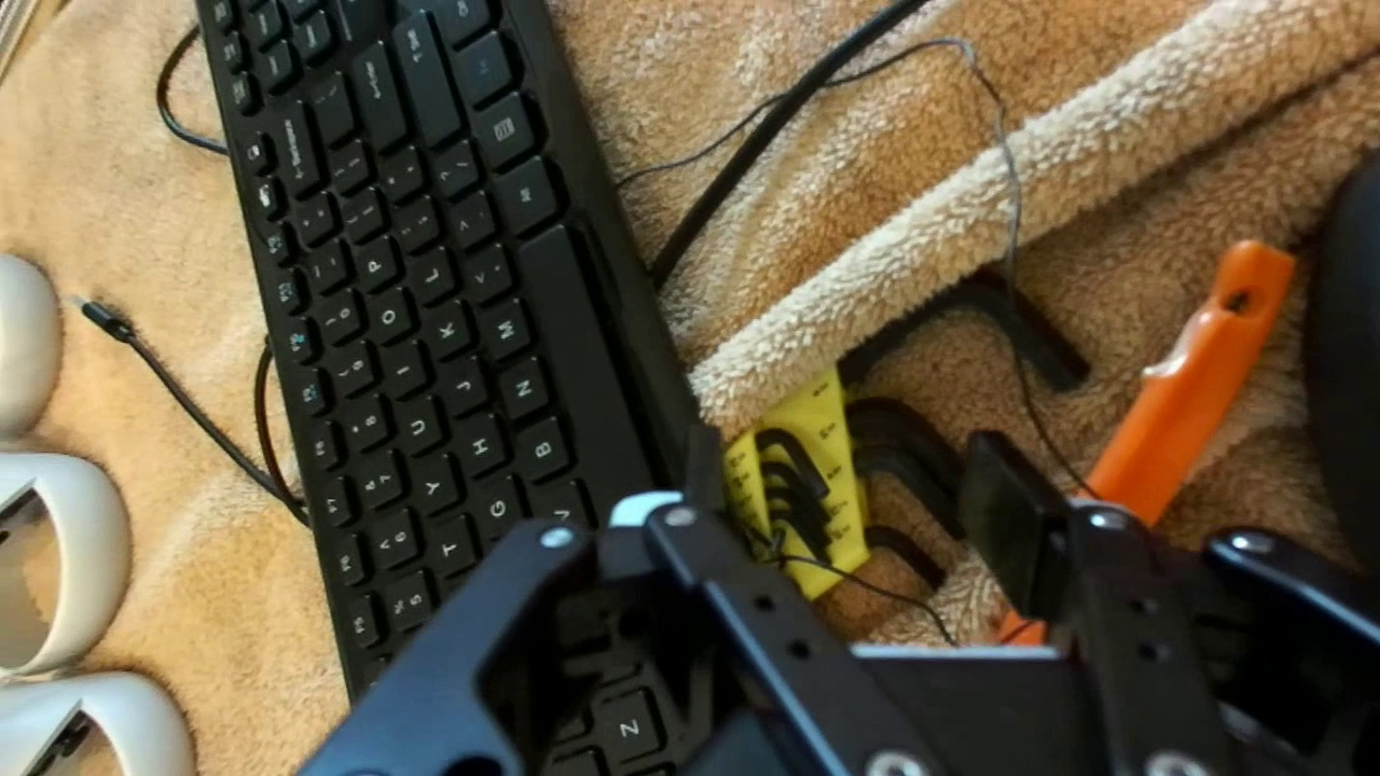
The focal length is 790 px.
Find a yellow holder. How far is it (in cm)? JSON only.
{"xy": [806, 416], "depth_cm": 21.0}
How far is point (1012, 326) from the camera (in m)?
0.20
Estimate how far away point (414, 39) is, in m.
0.26
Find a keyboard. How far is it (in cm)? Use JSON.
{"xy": [486, 391], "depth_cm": 23.0}
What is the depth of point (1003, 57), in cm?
20.6
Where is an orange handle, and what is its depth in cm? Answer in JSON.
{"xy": [1195, 380], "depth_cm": 16.4}
